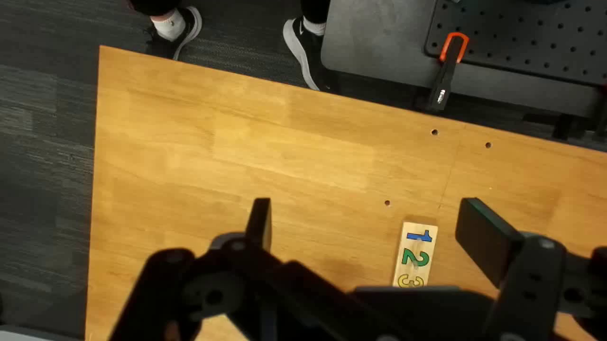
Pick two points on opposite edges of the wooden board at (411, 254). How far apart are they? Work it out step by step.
Real span: about 5.4 cm
Endpoints: (398, 252), (432, 259)
Span in pixels = sqrt((432 - 398)^2 + (259 - 252)^2) = 35 px
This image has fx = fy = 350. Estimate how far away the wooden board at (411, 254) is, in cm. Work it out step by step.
Distance = focal length * real span / span in pixels = 350 * 5.4 / 35 = 54.0 cm
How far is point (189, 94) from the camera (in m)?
0.580
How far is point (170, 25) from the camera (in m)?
1.213
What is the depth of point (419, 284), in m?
0.575
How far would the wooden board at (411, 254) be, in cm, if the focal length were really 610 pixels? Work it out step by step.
Distance = focal length * real span / span in pixels = 610 * 5.4 / 35 = 94.1 cm
